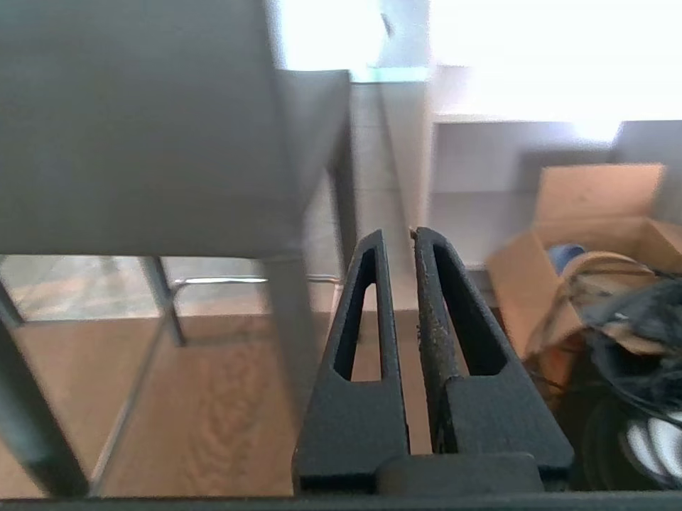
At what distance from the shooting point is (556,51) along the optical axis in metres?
0.989

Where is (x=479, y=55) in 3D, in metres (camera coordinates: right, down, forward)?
(0.313, -0.453, 1.004)

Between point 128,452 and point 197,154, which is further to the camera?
point 128,452

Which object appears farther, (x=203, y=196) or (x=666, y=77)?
(x=666, y=77)

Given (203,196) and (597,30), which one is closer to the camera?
(203,196)

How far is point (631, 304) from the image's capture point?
0.686 m

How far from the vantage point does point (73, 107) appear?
0.288 metres

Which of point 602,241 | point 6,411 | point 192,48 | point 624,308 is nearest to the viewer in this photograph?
point 192,48

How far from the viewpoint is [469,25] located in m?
0.970

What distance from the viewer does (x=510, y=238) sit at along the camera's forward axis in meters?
1.025

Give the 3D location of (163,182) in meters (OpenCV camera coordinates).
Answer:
(-0.118, -0.049, 0.312)

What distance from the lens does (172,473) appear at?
2.518 ft

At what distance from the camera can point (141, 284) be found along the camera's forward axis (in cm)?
116.6

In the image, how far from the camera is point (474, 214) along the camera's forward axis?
1105 mm

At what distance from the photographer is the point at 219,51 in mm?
261

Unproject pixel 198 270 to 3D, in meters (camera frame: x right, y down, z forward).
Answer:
(-0.366, 0.040, 1.198)

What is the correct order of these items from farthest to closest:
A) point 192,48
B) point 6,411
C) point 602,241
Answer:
point 602,241, point 6,411, point 192,48

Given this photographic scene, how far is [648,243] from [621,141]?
341 mm

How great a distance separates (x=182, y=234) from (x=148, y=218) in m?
0.025

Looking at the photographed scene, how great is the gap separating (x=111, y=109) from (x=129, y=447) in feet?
2.347

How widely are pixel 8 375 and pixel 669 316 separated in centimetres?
76.4

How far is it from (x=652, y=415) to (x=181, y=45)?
1.808 feet

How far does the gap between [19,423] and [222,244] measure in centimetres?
37.2
